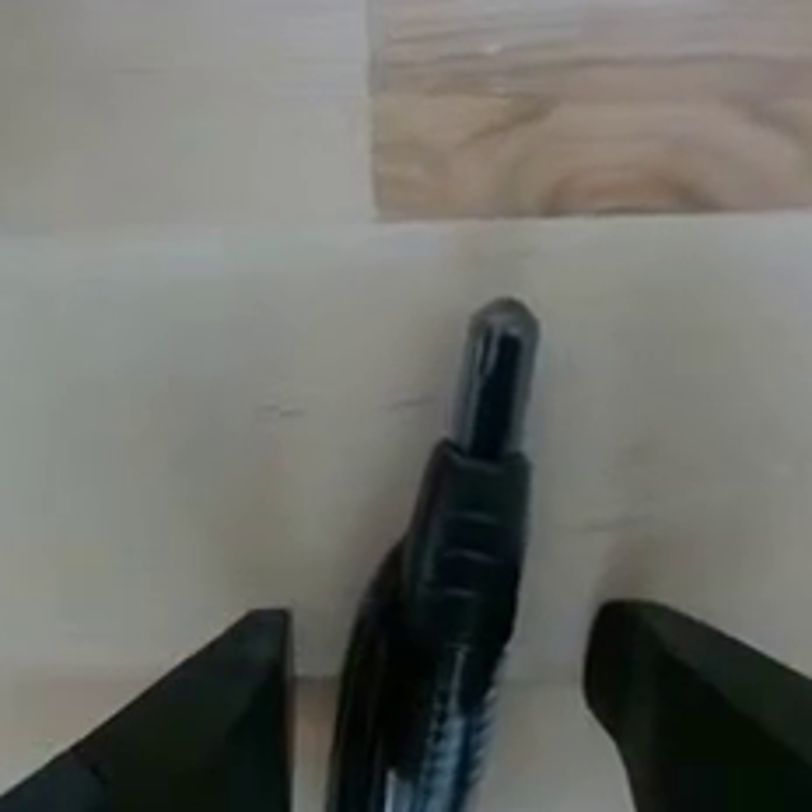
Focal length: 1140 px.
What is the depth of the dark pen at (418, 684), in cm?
10.4
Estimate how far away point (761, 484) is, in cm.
10.4
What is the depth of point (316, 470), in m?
0.107
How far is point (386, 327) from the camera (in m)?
0.103
